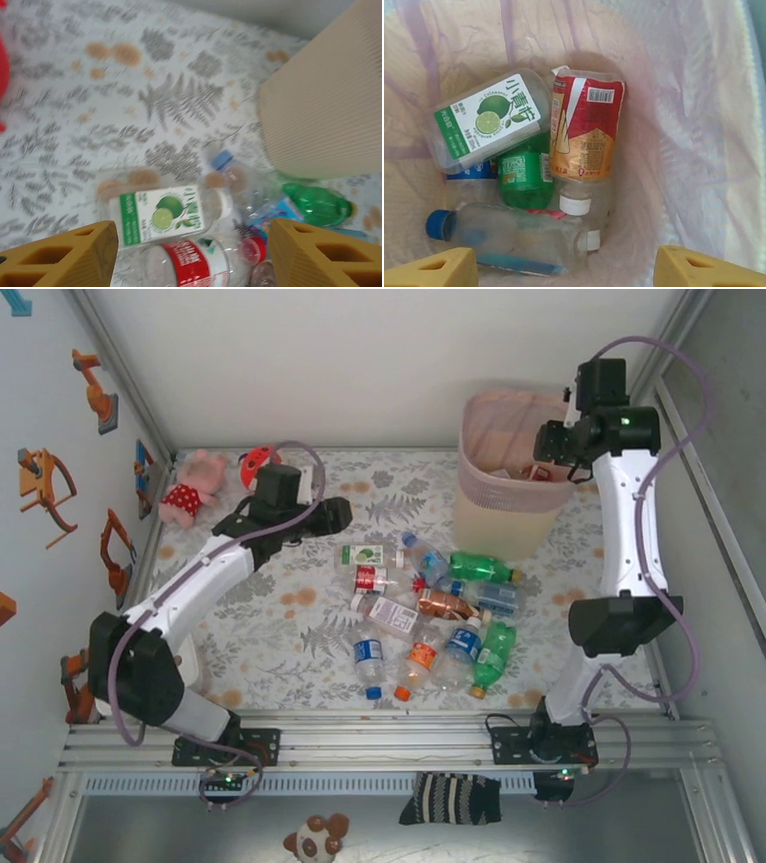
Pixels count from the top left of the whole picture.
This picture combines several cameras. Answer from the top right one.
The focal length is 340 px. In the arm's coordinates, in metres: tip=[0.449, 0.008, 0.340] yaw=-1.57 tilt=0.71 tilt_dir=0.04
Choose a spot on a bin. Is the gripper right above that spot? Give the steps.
Bin: pixel (703, 104)
Spot straight below the gripper: (574, 238)
Offset right in the image ≈ 0.062 m
Offset up in the image ≈ 0.063 m
Image right, in the arm's axes = (cos(yaw), sin(yaw)) = (cos(-1.57), sin(-1.57)) = (0.001, -1.000)
Image up, in the arm's axes = (-sin(yaw), cos(yaw)) = (1.000, 0.001)
Move = offset right × image right + offset up × image up = 0.062 × (0.001, -1.000) + 0.063 × (1.000, 0.001) = (0.063, -0.062) m
Target = tip + move = (0.449, 0.008) + (0.063, -0.062) = (0.512, -0.054) m
Length of the move = √(0.063² + (-0.062)²) = 0.088 m
Lined up (within 0.02 m)? 0.088 ≥ 0.02, so no
